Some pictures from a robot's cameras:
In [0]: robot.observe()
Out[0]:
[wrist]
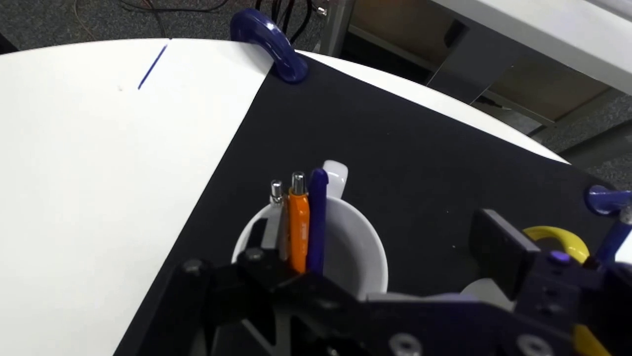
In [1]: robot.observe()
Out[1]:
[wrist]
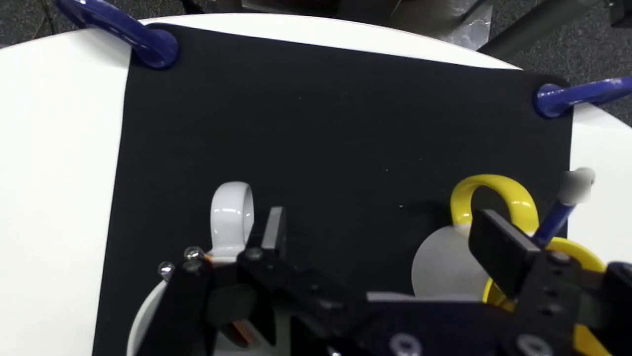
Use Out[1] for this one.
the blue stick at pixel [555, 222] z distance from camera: 152 mm
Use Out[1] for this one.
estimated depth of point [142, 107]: 261 mm
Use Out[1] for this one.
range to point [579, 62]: 1121 mm
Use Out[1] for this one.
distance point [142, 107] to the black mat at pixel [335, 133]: 152 mm
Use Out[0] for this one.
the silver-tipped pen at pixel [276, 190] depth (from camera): 182 mm
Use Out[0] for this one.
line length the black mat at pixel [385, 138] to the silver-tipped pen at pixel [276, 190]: 180 mm
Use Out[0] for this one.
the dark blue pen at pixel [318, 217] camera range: 195 mm
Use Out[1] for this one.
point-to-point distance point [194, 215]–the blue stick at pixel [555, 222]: 227 mm
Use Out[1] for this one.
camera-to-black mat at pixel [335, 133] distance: 274 mm
